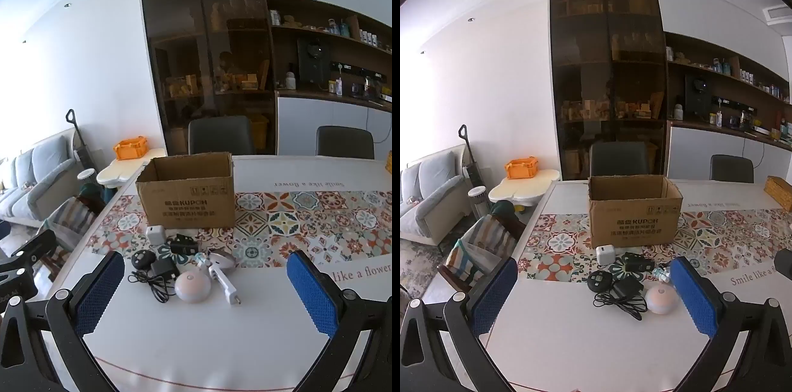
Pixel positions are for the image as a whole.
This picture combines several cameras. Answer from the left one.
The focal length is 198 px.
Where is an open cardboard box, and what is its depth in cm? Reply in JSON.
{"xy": [190, 197], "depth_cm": 45.9}
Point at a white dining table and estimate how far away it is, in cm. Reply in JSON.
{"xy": [266, 328], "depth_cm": 28.4}
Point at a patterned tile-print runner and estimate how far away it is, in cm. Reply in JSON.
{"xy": [315, 219], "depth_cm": 49.1}
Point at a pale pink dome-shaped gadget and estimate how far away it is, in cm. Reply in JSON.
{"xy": [193, 286], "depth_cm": 34.7}
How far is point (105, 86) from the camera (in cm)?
159.2
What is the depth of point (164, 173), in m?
0.587
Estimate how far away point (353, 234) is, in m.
0.418
